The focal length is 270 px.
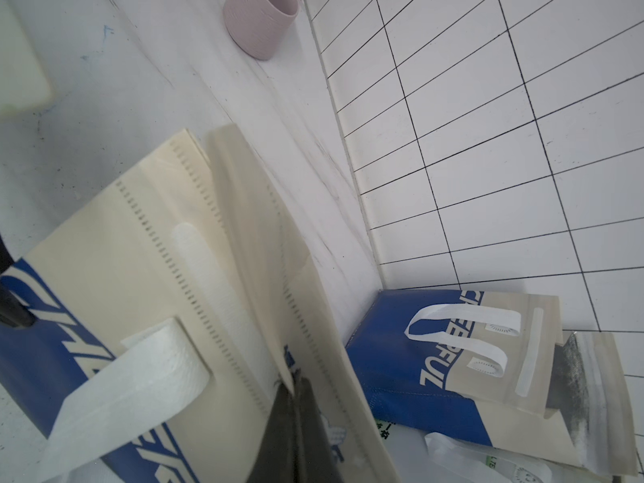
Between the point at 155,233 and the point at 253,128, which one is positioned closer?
the point at 155,233

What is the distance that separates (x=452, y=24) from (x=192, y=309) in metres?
0.57

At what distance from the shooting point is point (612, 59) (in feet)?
1.20

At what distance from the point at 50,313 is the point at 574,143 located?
0.56m

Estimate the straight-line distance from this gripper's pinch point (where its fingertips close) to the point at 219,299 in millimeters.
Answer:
42

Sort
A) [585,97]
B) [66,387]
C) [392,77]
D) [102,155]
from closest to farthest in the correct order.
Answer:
[66,387] → [102,155] → [585,97] → [392,77]

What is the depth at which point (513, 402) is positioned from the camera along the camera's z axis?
0.964 ft

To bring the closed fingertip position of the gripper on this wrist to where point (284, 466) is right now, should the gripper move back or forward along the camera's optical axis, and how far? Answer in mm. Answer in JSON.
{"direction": "back", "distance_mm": 36}

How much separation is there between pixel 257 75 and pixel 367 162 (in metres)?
0.28

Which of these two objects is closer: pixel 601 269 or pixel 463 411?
pixel 463 411

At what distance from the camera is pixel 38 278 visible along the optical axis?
10.1 cm

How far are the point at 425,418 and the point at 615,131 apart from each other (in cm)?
41.9

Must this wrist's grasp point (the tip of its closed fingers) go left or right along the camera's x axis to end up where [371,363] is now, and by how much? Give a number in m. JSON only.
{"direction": "right", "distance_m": 0.080}

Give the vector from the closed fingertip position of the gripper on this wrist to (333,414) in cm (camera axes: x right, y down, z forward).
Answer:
(1.3, 0.6, 0.2)

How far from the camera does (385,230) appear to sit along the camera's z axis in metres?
0.61

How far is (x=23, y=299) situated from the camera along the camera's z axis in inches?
4.14

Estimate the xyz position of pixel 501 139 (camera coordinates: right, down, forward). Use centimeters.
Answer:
(27.4, -14.8, 44.9)

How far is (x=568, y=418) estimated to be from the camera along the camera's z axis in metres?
0.35

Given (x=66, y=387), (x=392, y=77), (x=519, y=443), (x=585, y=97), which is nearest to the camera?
(x=66, y=387)

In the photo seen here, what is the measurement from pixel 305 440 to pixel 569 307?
20.46 inches

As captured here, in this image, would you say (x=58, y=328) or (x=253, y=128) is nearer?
(x=58, y=328)

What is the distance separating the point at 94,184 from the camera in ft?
0.87

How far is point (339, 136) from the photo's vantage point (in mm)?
589

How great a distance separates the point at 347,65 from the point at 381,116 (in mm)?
137

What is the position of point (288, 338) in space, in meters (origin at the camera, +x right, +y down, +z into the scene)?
(-0.013, 0.033, 0.096)

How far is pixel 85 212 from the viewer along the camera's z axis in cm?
9.0

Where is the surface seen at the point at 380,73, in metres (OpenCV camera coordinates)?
(0.113, -0.311, 0.551)
